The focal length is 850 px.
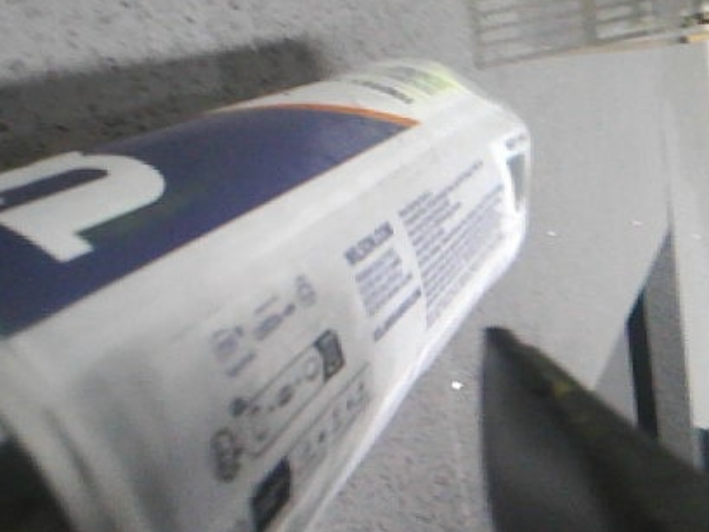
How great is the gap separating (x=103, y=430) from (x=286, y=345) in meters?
0.034

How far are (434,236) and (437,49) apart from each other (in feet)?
0.739

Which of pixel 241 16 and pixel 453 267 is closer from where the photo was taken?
pixel 453 267

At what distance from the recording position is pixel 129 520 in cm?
8.5

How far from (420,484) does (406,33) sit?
0.577ft

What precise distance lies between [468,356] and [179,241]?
0.289m

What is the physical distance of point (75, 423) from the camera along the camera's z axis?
0.081m

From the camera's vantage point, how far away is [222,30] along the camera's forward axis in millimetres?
229

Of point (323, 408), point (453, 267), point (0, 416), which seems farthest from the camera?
point (453, 267)

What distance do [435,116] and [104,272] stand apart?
10.4 centimetres

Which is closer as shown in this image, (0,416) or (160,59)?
(0,416)

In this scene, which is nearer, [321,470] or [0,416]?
[0,416]

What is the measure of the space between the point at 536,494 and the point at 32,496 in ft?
0.176

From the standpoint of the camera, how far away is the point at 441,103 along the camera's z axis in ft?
0.624

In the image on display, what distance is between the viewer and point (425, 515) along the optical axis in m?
0.337

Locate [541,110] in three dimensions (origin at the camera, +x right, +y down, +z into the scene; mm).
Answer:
(111, -93, 506)

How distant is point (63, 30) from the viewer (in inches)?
7.05

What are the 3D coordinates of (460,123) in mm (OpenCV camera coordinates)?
(24, -32, 189)

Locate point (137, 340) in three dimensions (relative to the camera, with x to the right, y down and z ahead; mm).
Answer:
(-23, 8, 92)

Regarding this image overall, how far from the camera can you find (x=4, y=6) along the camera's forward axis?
0.544ft

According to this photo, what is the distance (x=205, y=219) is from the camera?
11.1 centimetres

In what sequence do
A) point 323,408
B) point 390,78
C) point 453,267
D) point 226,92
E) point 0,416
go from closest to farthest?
point 0,416, point 323,408, point 453,267, point 390,78, point 226,92

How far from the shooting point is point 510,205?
20.2 cm
